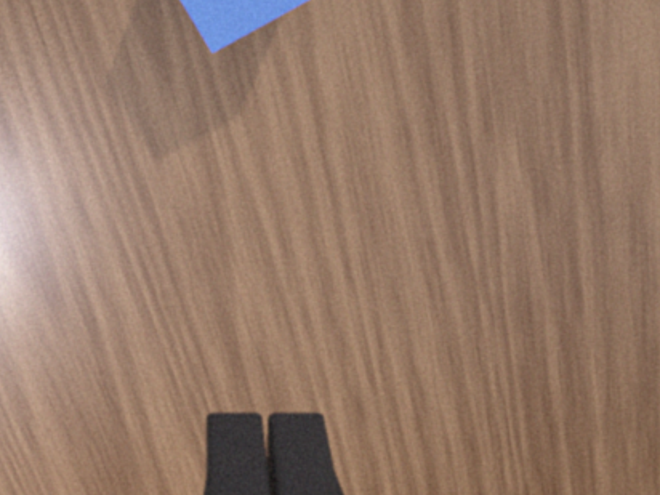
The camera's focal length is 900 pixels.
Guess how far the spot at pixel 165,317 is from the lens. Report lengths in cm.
Approximately 30.5 cm
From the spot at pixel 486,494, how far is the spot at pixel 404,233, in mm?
Approximately 123 mm
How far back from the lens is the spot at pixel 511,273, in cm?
Approximately 30.8 cm
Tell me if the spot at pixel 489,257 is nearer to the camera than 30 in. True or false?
True
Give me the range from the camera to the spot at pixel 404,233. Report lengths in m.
Approximately 0.296 m
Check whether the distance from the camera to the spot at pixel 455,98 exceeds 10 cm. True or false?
True
